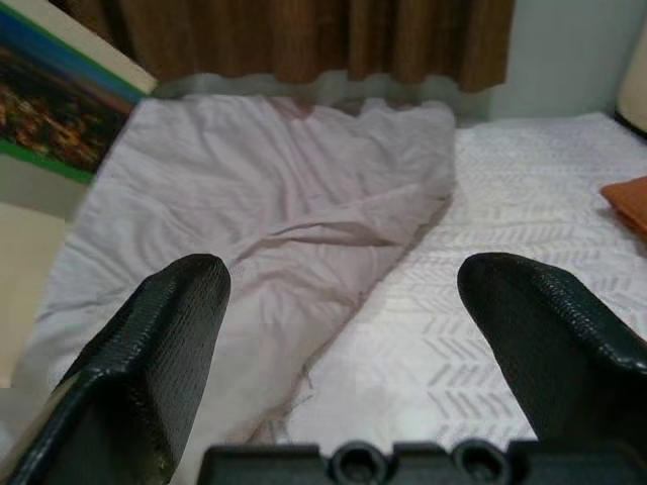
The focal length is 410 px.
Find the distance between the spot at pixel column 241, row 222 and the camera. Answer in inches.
~27.1 in
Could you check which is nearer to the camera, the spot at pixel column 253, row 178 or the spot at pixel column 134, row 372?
The spot at pixel column 134, row 372
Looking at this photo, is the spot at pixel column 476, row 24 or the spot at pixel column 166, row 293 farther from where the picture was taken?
The spot at pixel column 476, row 24
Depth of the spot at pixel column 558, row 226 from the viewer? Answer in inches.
~26.8 in
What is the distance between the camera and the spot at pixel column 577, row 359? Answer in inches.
~2.6 in
